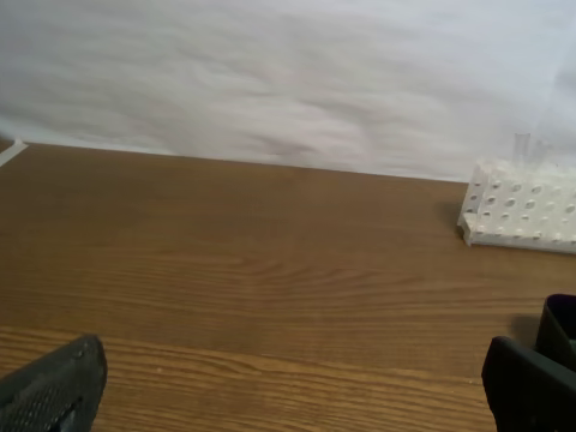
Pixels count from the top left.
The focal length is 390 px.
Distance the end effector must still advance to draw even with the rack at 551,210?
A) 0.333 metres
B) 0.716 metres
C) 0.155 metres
A
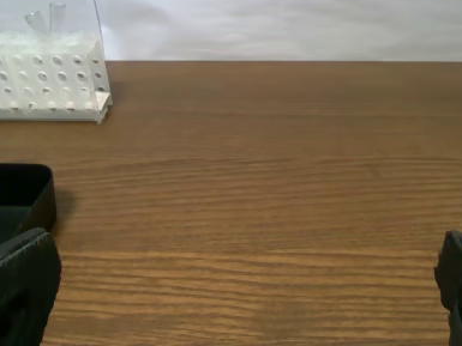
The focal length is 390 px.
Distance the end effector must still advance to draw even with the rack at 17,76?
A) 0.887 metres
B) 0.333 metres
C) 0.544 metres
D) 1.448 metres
B
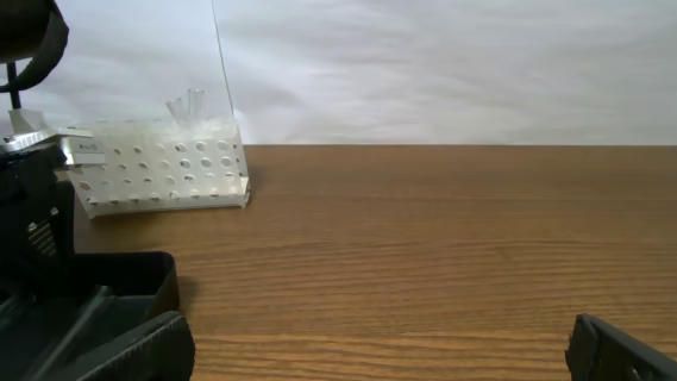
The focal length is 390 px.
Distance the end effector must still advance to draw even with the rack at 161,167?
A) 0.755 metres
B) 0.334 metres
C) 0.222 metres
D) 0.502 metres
B
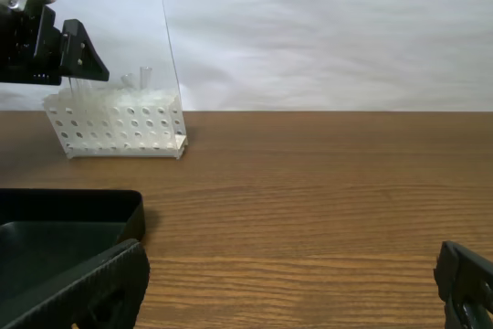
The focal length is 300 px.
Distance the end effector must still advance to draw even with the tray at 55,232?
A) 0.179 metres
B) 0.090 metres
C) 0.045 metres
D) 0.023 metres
A
